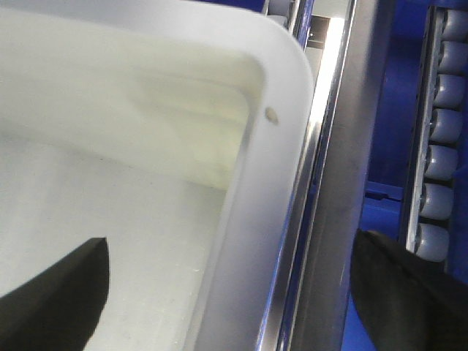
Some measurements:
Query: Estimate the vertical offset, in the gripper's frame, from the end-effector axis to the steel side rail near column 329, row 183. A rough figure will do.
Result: The gripper should go 2 in down.
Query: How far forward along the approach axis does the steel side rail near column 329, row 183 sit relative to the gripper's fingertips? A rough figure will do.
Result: Something like 6 in.
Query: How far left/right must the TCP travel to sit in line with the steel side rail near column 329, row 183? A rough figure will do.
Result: Close to 3 in to the right.
